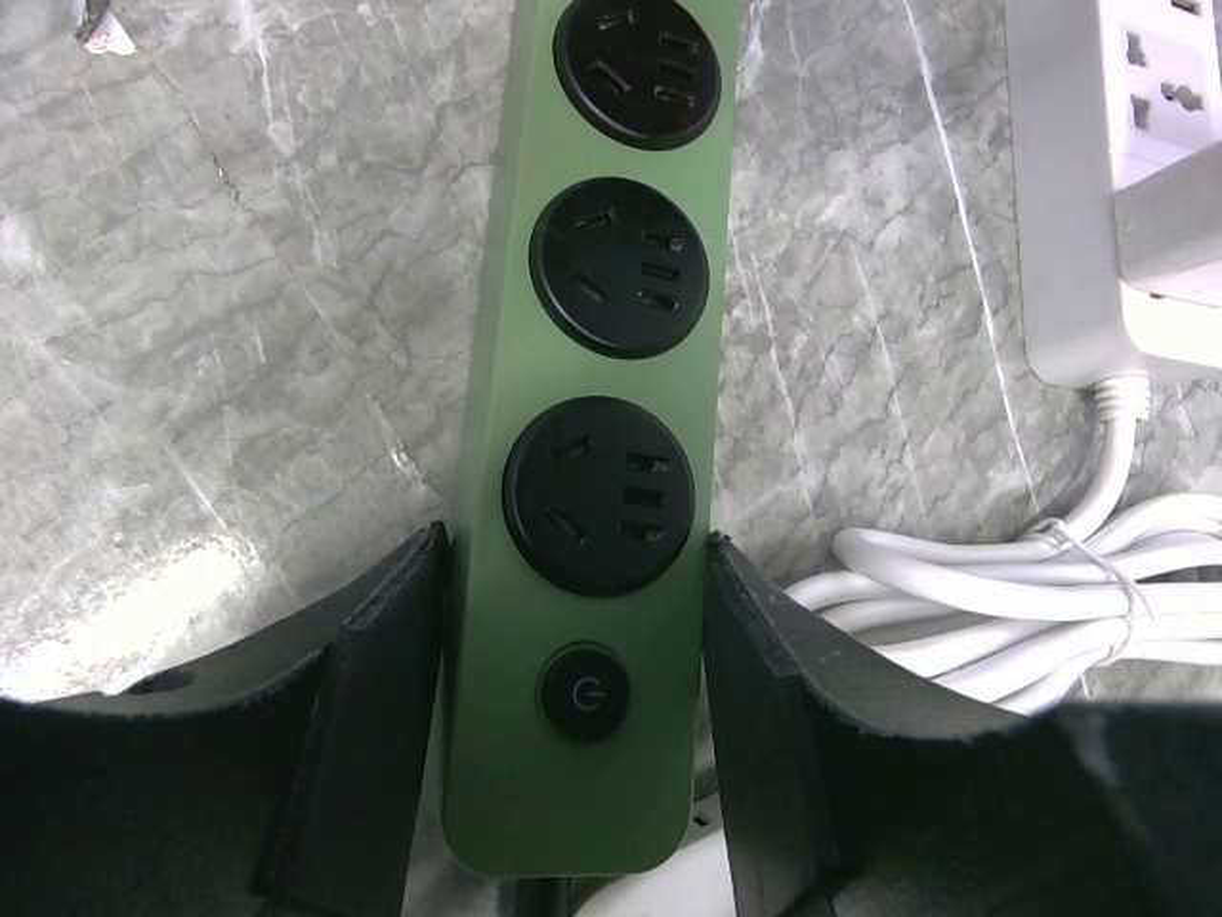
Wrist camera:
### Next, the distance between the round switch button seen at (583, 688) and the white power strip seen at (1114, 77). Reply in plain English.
The direct distance between the round switch button seen at (583, 688) and the white power strip seen at (1114, 77) works out to 21.9 centimeters.

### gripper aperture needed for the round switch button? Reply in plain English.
The real width of the round switch button is roughly 1.5 centimeters.

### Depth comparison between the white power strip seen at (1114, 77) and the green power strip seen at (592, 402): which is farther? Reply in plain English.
When the white power strip seen at (1114, 77) and the green power strip seen at (592, 402) are compared by camera distance, the farther is the white power strip.

